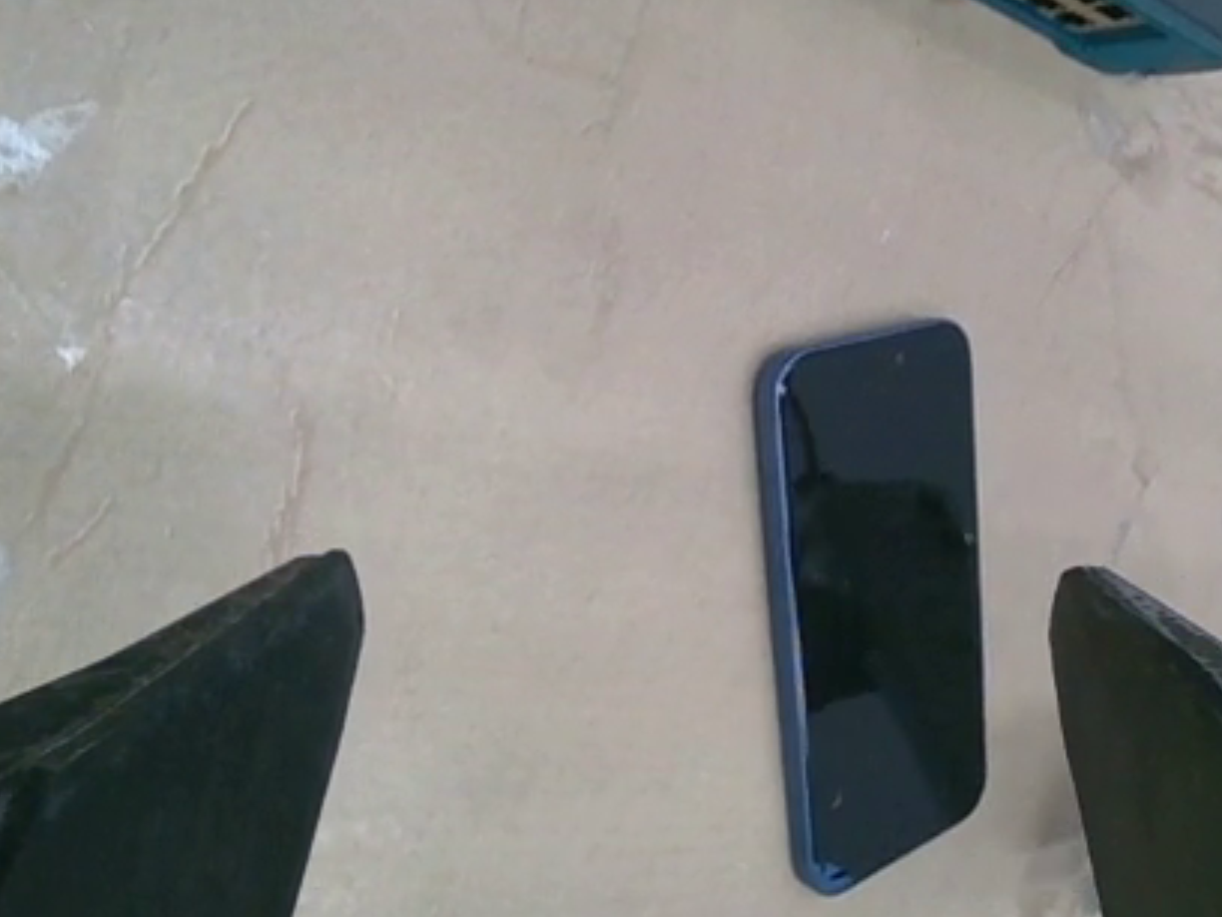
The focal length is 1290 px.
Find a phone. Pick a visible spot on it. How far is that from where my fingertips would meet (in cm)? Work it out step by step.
Where the fingertips would meet: at (699, 588), depth ≈ 14.8 cm
Phone: at (867, 439), depth ≈ 33.1 cm
Ahead = object depth - fingertip depth = 33.1 - 14.8 = 18.3 cm
Right of the fingertips ≈ 3.3 cm
Down from the fingertips ≈ -0.8 cm
Total distance = √(ahead² + right² + down²) = √(18.3² + 3.3² + (-0.8)²) = 18.6 cm
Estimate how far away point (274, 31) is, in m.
0.23
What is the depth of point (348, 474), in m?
0.25
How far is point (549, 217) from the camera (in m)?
0.27
